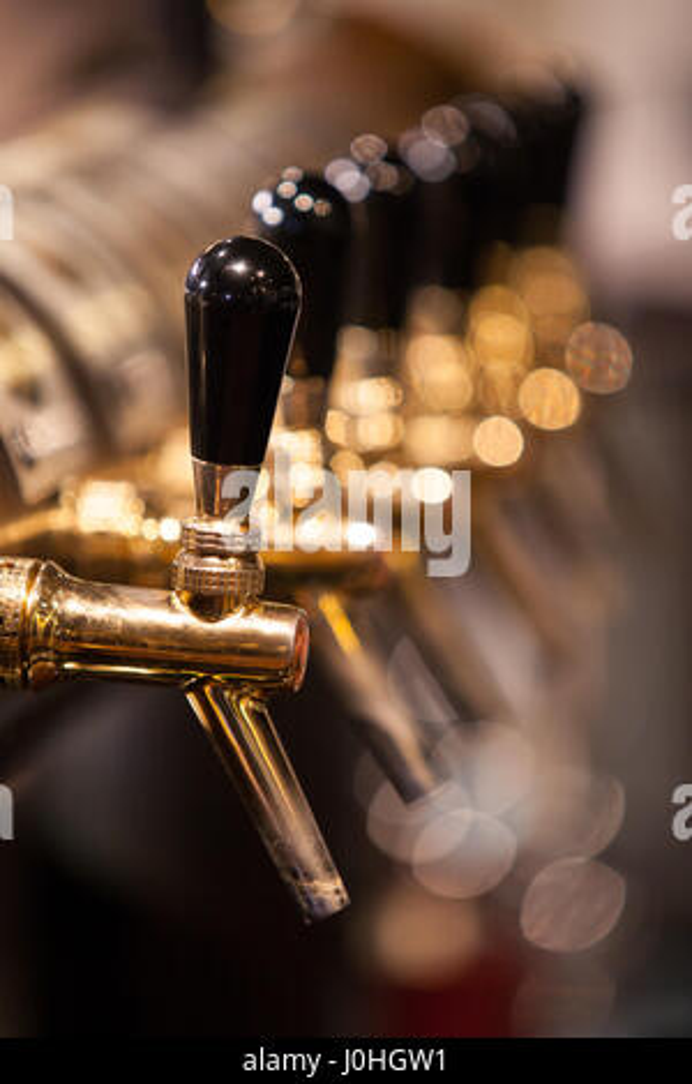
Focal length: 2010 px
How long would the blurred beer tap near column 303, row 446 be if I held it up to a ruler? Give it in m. Around 0.244 m.
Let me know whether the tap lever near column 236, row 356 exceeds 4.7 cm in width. No.
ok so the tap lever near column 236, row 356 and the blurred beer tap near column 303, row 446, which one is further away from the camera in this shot The blurred beer tap.
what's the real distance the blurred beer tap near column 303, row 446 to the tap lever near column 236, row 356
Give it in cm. Around 16.7 cm.
